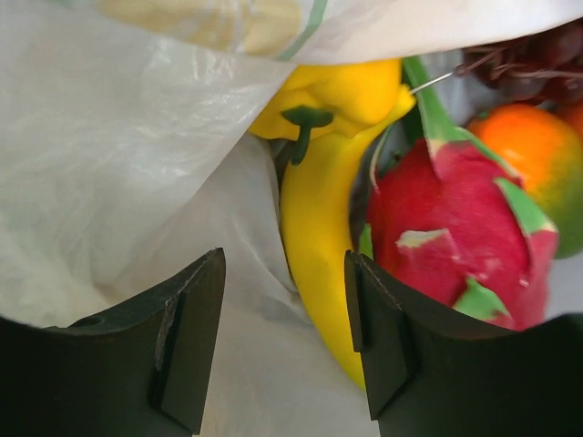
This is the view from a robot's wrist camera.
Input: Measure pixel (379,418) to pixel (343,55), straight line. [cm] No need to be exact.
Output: Roughly 11 centimeters.
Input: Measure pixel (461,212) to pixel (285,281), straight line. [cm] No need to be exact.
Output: Roughly 10 centimeters.
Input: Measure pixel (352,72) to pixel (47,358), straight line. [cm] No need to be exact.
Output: Roughly 11 centimeters.
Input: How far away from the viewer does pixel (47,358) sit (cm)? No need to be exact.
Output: Roughly 5 centimeters.
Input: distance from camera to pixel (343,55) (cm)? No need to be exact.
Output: Roughly 10 centimeters.
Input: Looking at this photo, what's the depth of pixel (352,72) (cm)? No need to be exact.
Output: Roughly 12 centimeters.
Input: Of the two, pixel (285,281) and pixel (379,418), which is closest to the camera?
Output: Pixel (379,418).
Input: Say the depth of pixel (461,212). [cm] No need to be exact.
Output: Roughly 15 centimeters.
